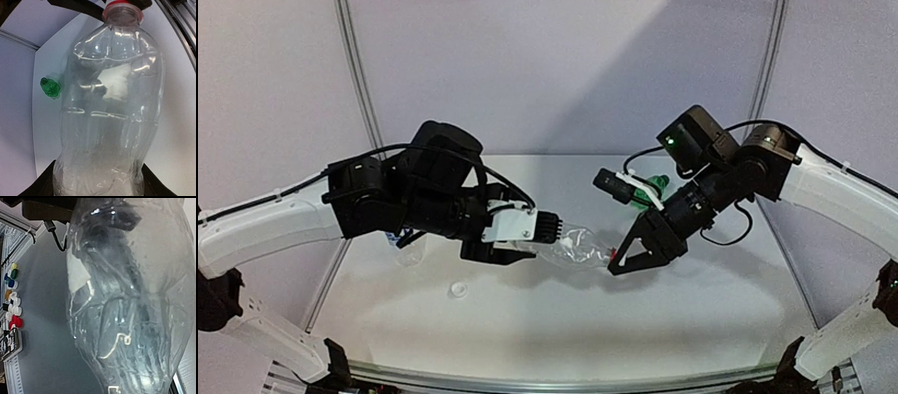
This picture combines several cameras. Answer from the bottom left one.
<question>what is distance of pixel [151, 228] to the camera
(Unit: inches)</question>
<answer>3.0in.</answer>
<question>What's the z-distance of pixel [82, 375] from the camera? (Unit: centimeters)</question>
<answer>45.1cm.</answer>
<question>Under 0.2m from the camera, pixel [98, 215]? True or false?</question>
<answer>True.</answer>
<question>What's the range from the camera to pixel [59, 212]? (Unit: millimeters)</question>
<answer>135mm.</answer>
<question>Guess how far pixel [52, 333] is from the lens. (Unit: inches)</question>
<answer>22.0in.</answer>
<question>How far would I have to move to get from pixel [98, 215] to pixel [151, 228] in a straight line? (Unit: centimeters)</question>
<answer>2.2cm.</answer>
